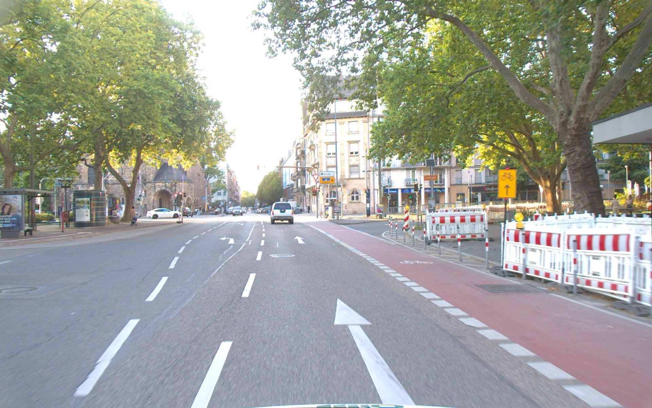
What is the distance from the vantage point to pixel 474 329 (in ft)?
22.6

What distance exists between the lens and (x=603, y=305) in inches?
333

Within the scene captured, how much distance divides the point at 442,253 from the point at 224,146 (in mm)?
44804

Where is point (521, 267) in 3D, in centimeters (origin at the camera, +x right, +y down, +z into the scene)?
(412, 137, 1191)

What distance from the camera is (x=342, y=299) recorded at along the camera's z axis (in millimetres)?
8820

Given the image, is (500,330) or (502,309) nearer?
(500,330)

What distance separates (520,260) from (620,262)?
3.30 m

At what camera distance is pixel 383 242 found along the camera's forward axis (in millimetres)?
21992

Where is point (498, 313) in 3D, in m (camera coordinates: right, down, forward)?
(2.36, 1.51, 7.75)

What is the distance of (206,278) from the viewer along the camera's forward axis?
36.8ft

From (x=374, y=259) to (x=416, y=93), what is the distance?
103 ft

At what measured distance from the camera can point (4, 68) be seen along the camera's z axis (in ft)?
89.5

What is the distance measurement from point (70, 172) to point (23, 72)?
27.6m

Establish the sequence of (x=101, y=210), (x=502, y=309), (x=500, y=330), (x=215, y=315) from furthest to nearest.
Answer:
1. (x=101, y=210)
2. (x=502, y=309)
3. (x=215, y=315)
4. (x=500, y=330)

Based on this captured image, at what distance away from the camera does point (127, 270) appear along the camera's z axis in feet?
41.3

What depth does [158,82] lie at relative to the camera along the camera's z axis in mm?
36015

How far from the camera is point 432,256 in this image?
16.2 meters

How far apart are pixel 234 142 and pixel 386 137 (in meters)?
20.8

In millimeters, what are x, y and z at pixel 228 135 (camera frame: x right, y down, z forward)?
(-10976, -6577, 58227)

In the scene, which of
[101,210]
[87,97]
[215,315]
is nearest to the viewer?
[215,315]

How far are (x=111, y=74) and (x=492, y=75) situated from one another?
75.8ft

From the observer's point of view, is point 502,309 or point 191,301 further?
point 191,301

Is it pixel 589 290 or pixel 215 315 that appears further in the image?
pixel 589 290
